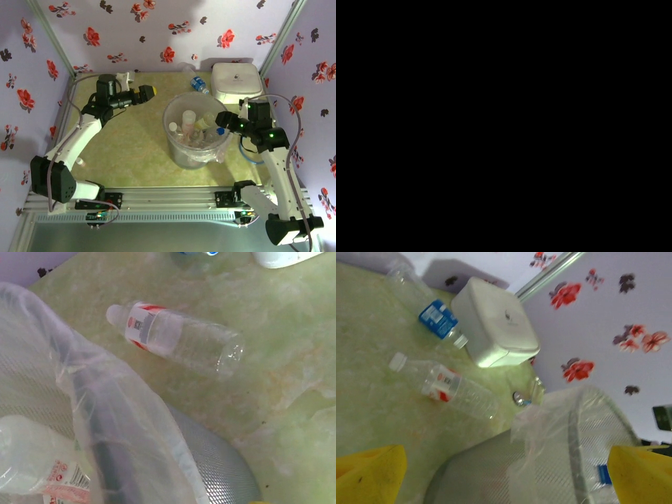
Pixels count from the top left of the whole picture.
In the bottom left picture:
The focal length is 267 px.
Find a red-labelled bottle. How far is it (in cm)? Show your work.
Pixel: (176, 334)
Edge pixels: (164, 358), (182, 314)
Apparent size = sqrt((182 - 164)^2 + (358 - 314)^2) = 48 px
Real size: about 6.0 cm
Depth = focal length * real size / apparent size = 267 * 6.0 / 48 = 33.4 cm
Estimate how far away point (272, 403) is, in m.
0.307
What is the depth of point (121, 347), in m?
0.448
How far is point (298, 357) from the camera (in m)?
0.302
